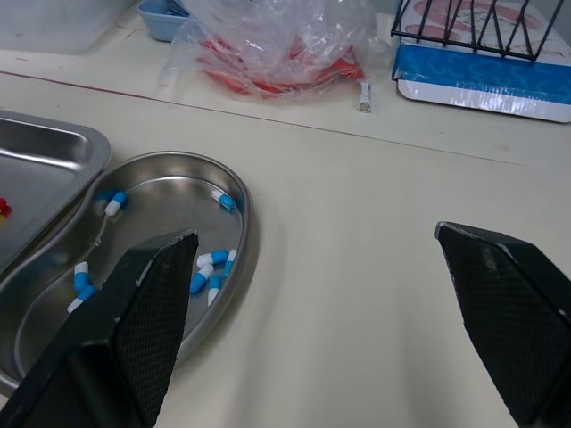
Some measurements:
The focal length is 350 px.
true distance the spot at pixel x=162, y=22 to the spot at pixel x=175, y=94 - 14 cm
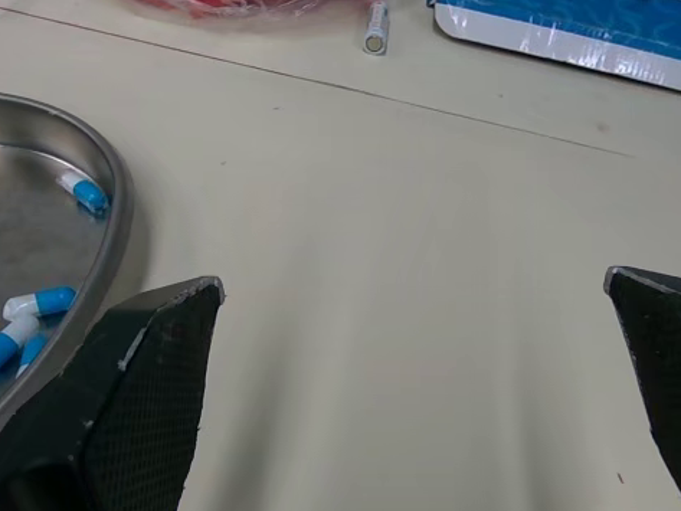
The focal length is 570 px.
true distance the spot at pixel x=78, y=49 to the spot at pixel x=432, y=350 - 23 cm
